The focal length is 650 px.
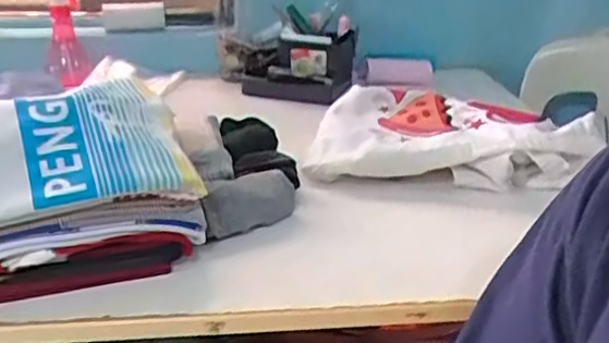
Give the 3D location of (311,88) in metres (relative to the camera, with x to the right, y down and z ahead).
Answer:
(0.010, -0.127, 1.000)

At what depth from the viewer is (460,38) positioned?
3.613 feet

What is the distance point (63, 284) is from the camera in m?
0.520

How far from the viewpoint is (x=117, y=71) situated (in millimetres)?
1071

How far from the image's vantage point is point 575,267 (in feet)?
0.912

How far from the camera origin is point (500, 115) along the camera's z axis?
0.750 m

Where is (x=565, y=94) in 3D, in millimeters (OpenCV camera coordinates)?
(430, -127, 1071)

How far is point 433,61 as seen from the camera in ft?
3.558

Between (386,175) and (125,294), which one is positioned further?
(386,175)

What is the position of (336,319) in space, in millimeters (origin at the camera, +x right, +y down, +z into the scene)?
(25, 118, 520)

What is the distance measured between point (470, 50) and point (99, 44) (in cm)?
61.5

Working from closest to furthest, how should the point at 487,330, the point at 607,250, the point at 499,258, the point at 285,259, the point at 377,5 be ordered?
1. the point at 607,250
2. the point at 487,330
3. the point at 285,259
4. the point at 499,258
5. the point at 377,5

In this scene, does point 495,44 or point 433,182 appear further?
point 495,44

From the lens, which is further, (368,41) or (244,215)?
(368,41)

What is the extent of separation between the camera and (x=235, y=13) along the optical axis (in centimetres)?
108.9

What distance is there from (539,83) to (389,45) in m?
0.250

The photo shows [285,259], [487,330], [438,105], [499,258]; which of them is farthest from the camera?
[438,105]

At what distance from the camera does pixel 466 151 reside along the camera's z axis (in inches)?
27.03

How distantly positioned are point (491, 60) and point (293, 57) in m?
0.355

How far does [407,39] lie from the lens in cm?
107.8

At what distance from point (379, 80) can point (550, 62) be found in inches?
11.19

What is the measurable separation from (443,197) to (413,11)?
47.0 cm

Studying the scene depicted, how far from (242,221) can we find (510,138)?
0.296m
